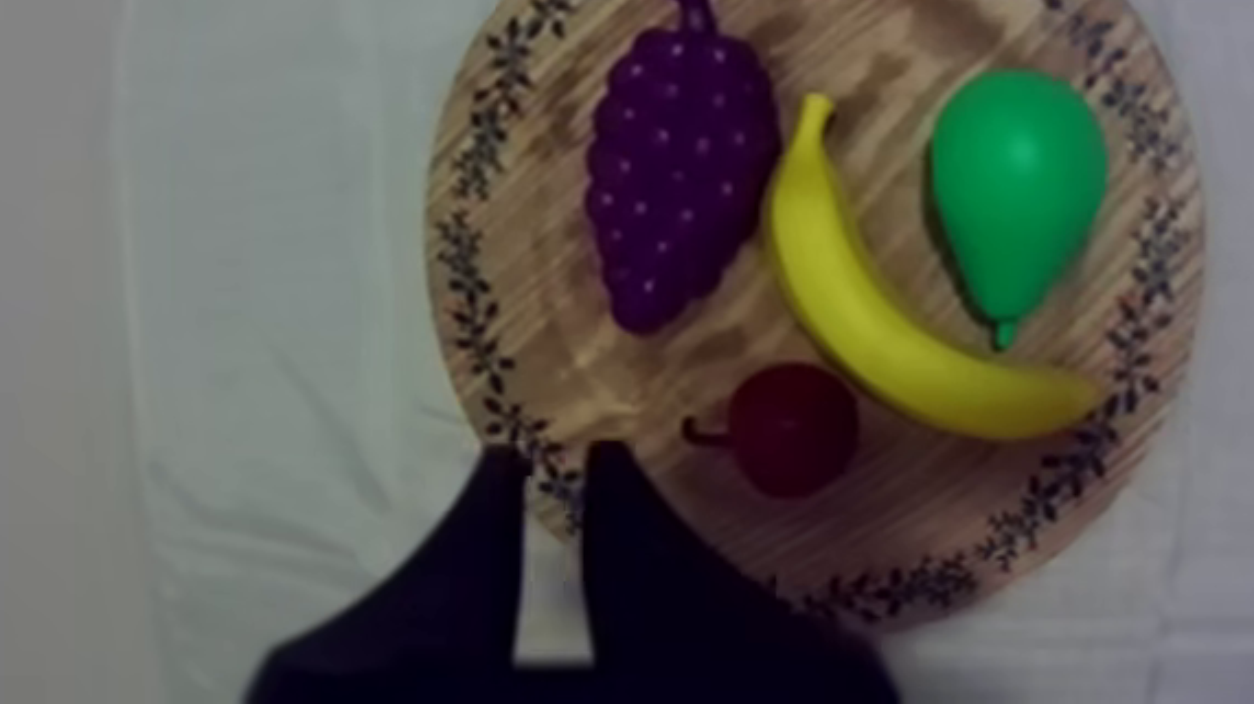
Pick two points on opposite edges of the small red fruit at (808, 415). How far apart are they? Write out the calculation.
Real size ≈ 4.9 cm
Endpoints: (741, 468), (847, 386)
Size in the image = √((847 - 741)² + (468 - 386)²) = 134 px
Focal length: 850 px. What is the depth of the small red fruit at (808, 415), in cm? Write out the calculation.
Depth = focal length · real size / size in the image = 850 · 4.9 / 134 = 31.1 cm
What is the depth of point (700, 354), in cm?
34.5
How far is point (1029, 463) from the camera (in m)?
0.281
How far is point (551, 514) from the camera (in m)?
0.368
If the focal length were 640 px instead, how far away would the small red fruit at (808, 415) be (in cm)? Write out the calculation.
Depth = focal length · real size / size in the image = 640 · 4.9 / 134 = 23.4 cm
